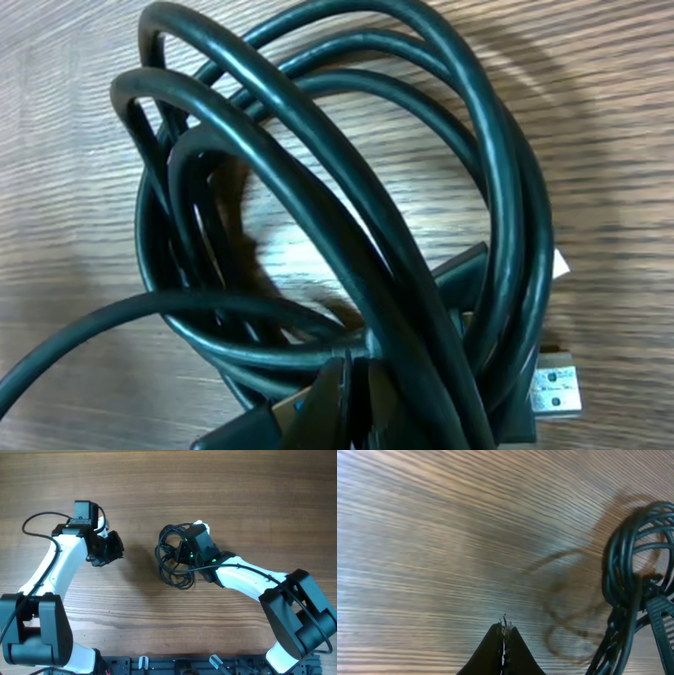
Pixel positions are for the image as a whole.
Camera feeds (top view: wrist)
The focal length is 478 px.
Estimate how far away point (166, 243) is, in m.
0.14
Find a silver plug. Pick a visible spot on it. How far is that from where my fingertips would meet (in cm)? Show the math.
Where the fingertips would meet: pixel (358, 381), depth ~ 9.5 cm
Silver plug: pixel (558, 387), depth ~ 9.9 cm
Forward = object depth - fingertip depth = 9.9 - 9.5 = 0.4 cm
Right of the fingertips ~ 4.2 cm
Down from the fingertips ~ 0.3 cm
Straight-line distance = sqrt(forward**2 + right**2 + down**2) = sqrt(0.4**2 + 4.2**2 + 0.3**2) = 4.2 cm
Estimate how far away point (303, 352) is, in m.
0.11
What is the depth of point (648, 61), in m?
0.10
